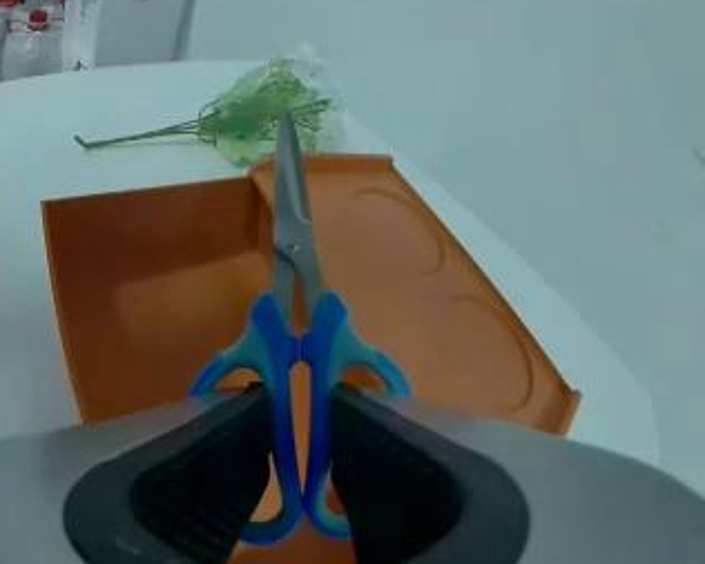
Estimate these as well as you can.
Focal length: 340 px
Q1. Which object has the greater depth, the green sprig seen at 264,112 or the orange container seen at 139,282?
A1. green sprig

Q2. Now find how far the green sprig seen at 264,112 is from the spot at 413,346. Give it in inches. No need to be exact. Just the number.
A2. 9

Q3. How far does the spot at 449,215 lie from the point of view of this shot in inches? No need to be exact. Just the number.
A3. 18

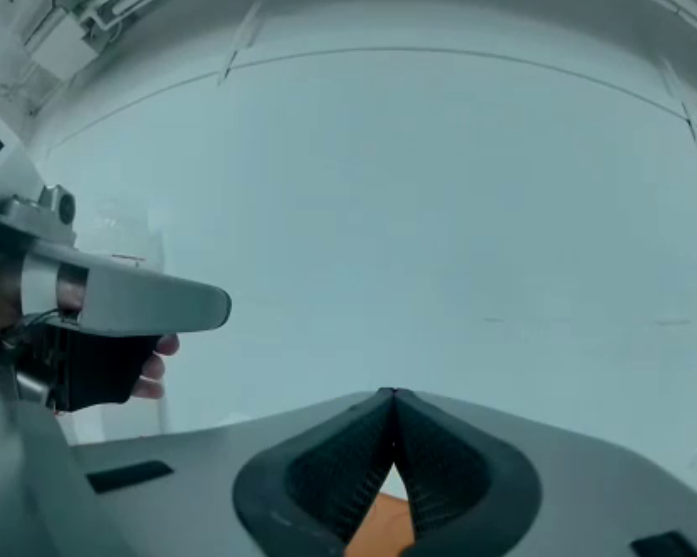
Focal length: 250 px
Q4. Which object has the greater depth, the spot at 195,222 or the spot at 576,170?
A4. spot at 195,222

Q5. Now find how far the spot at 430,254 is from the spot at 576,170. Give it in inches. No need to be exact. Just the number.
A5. 25

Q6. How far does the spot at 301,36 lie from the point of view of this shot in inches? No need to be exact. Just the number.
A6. 37

